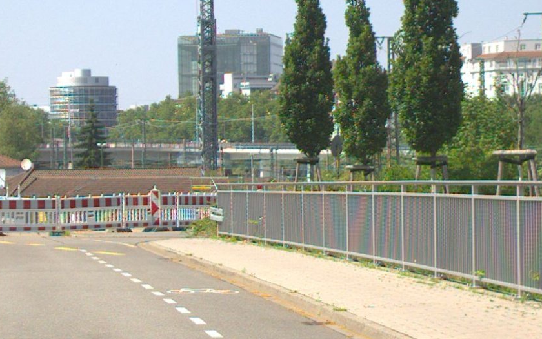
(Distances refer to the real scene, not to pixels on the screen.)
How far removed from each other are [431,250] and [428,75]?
27.9ft

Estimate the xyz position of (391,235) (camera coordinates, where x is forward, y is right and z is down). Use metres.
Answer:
(34.37, 1.88, 1.02)

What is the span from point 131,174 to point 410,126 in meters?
18.3

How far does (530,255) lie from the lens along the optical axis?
2517 cm

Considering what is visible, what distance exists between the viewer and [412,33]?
3963cm

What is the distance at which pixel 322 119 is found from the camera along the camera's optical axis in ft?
175

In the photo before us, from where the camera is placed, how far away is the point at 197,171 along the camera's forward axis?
213 feet

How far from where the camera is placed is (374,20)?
152 ft

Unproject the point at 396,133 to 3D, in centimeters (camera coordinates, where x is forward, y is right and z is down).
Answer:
(4656, 264, -74)

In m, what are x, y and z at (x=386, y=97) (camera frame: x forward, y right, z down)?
(46.09, 2.42, -1.50)

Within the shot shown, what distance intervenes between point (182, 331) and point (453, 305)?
3.44 m

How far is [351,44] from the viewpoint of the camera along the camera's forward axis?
2122 inches

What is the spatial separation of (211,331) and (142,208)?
136ft

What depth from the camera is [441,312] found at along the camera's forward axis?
22.8 meters

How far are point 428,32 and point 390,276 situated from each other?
10519 mm

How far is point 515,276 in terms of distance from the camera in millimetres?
25891

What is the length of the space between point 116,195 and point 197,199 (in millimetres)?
2928

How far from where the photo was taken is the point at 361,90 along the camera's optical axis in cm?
4673
